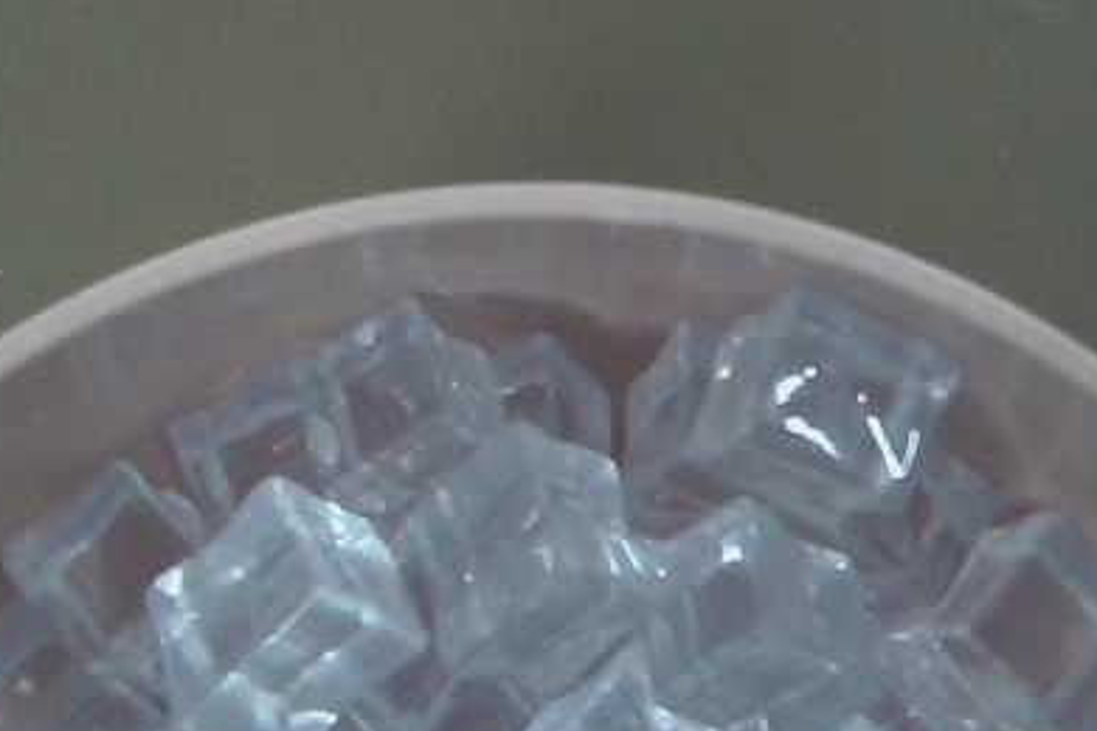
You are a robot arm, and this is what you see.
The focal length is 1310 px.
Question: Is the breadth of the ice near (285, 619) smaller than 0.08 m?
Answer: Yep

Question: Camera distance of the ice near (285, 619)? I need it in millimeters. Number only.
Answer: 162

